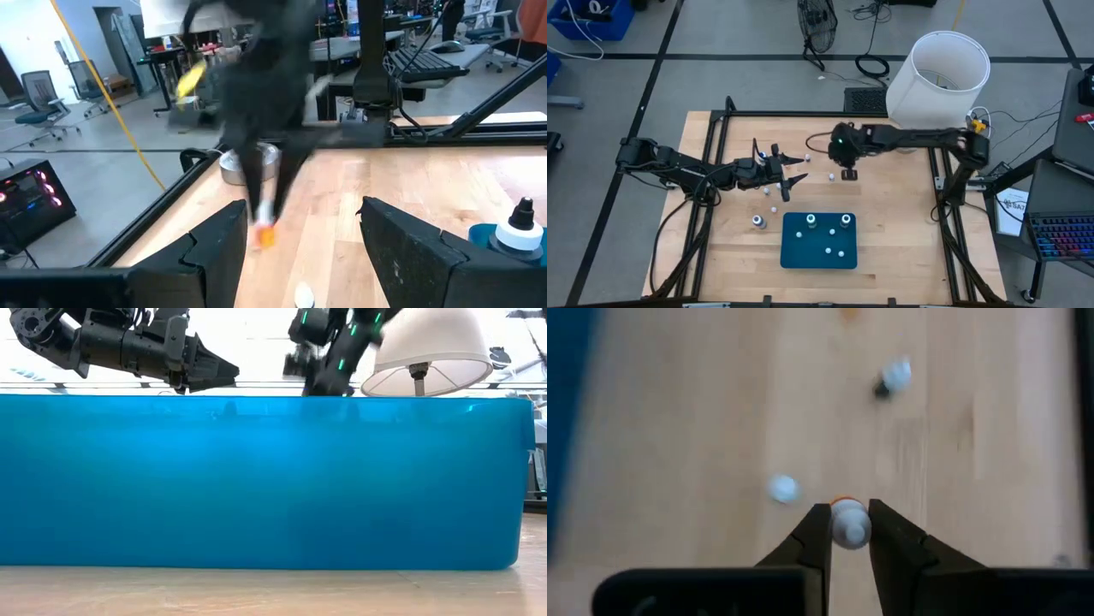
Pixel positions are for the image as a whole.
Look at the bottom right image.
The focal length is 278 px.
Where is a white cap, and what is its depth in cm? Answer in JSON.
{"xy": [848, 521], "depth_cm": 9.5}
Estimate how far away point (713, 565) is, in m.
0.198
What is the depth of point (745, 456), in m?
0.211
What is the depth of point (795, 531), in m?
0.077
